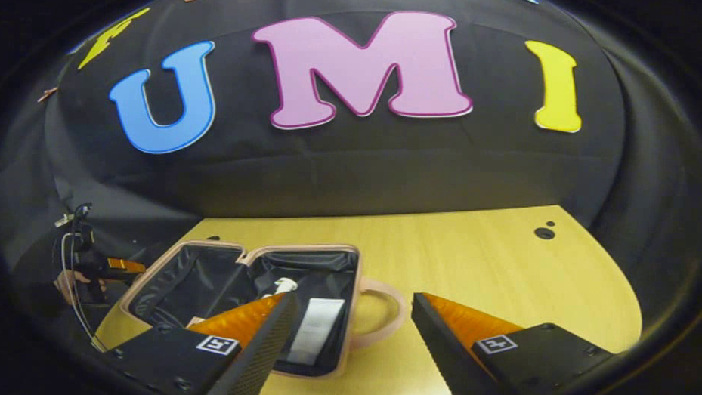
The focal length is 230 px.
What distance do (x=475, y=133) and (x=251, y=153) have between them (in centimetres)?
49.7

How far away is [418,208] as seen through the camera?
0.56 metres

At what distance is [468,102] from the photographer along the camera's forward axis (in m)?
0.36

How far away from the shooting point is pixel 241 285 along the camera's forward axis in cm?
35.0

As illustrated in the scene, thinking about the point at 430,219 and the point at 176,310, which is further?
the point at 430,219

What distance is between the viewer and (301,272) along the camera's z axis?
1.372ft

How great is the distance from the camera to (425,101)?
38.2 centimetres

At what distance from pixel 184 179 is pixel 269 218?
0.31 meters

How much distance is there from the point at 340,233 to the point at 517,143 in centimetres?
50.9

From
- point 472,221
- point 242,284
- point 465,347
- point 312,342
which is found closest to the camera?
point 465,347

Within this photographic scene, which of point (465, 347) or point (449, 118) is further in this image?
point (449, 118)

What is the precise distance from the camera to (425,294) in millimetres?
133

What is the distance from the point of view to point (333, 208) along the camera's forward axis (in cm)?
58.9

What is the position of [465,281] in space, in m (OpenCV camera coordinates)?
(0.210, 0.167, 0.350)

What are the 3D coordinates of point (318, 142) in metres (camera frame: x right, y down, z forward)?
(-0.066, -0.131, 0.459)

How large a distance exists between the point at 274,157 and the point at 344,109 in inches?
7.70

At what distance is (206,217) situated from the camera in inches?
26.67
